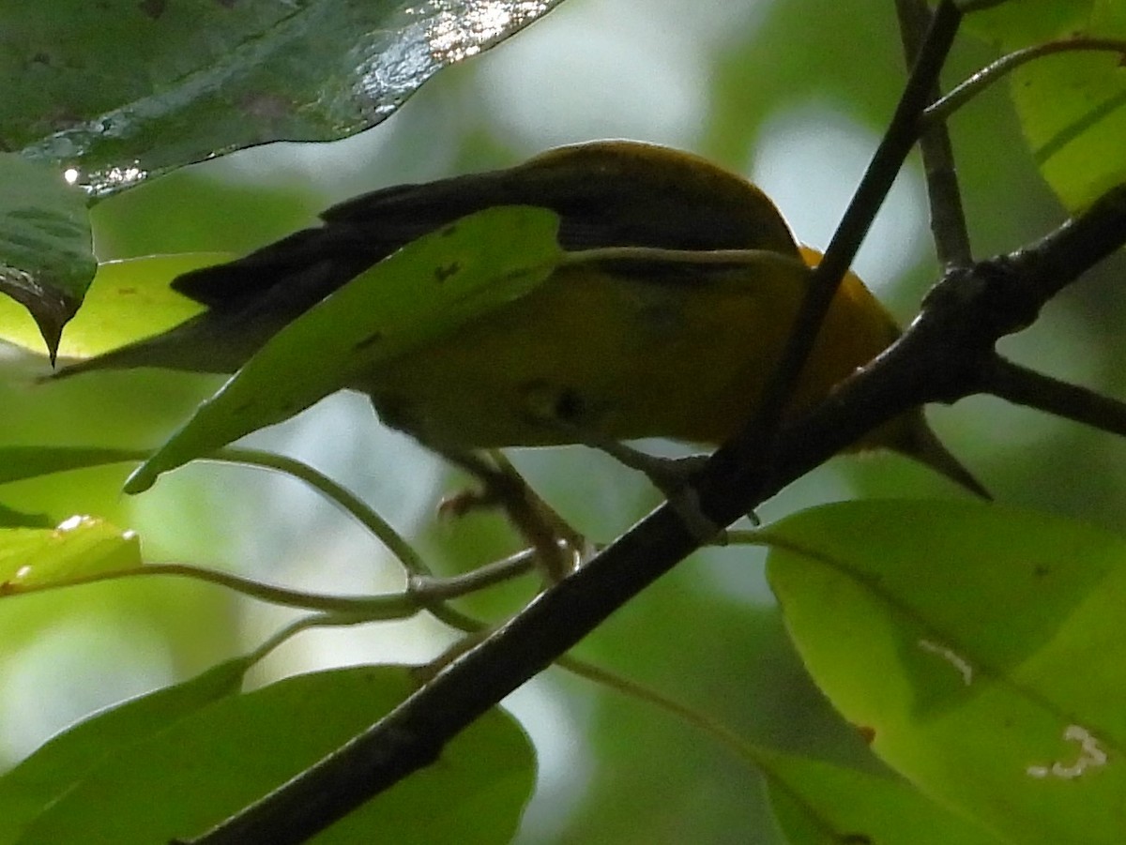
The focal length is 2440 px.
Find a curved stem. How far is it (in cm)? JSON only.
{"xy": [332, 496], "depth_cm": 31.6}
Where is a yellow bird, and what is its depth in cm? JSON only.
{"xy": [573, 316], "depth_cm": 37.1}
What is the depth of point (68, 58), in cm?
25.8
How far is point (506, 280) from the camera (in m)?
0.258
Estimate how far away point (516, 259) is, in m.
0.257
